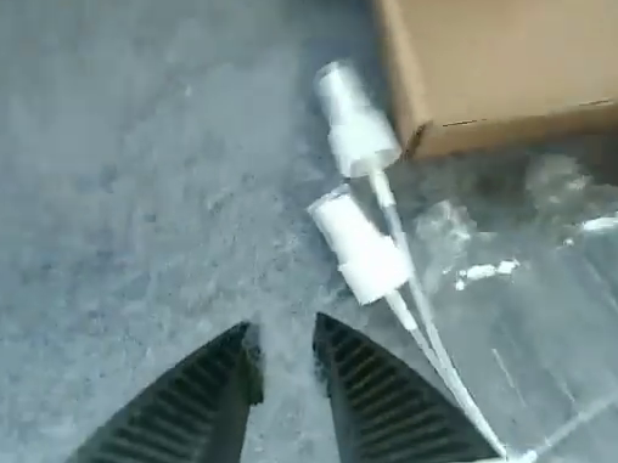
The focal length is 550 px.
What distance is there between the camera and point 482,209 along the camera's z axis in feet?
0.70

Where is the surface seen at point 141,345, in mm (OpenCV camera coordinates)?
(-65, 45, 212)

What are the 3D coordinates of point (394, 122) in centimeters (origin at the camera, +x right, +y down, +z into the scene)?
(3.3, -4.2, 21.4)

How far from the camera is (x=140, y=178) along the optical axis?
22.1 centimetres

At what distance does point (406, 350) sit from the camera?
0.21 metres

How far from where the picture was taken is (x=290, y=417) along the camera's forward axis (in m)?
0.21

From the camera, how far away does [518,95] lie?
0.21m

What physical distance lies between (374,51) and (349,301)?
0.327 ft

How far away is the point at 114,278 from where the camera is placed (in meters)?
0.22

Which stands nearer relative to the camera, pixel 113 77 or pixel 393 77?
pixel 393 77

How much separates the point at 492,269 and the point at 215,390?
13.6 centimetres

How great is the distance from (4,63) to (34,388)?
136 mm

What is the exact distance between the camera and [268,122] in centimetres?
22.1

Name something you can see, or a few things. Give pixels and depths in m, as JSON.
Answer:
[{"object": "loose spray tops", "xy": [364, 253], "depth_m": 0.194}]

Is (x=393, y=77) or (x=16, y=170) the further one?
(x=16, y=170)

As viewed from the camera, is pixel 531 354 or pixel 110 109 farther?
pixel 110 109

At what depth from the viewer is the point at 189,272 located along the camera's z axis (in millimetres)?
214

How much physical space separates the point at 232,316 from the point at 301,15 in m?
0.12
